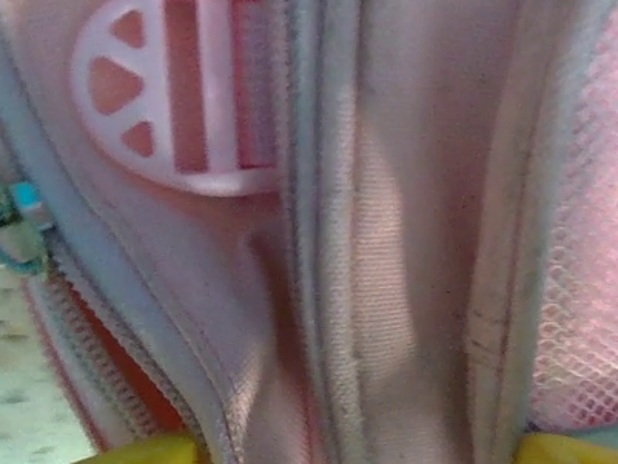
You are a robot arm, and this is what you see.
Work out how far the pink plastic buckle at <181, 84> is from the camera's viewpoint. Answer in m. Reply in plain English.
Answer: Along the camera's viewing axis, the pink plastic buckle at <181, 84> is 0.089 m out.
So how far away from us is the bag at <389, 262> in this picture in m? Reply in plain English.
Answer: The distance from the camera to the bag at <389, 262> comes out to 0.088 m.
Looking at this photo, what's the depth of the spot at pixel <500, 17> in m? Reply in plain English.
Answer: The spot at pixel <500, 17> sits 0.084 m from the camera.
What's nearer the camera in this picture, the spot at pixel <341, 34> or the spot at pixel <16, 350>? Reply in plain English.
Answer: Of the spot at pixel <16, 350> and the spot at pixel <341, 34>, the one nearer the lens is the spot at pixel <341, 34>.
